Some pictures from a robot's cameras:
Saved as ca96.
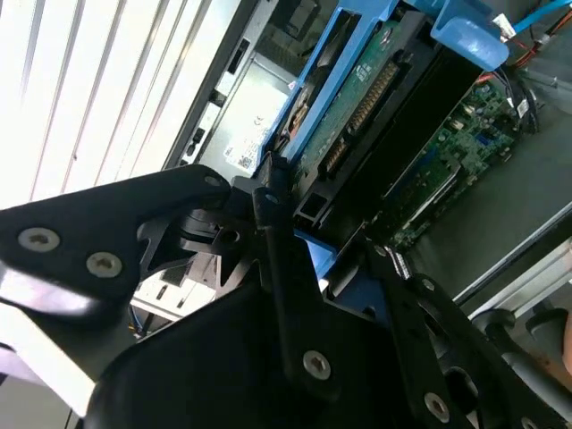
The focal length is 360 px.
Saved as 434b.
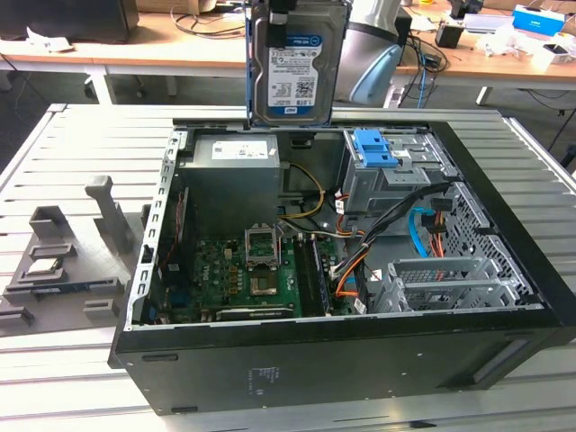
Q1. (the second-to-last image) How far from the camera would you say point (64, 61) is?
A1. 426 millimetres

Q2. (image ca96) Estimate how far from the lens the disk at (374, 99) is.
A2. 108 millimetres

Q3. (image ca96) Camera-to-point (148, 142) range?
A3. 480 millimetres

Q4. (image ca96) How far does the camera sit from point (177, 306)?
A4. 646 millimetres

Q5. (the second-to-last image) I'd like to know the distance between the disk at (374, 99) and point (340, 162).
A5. 22 millimetres

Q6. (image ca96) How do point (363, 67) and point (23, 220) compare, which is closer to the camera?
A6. point (23, 220)

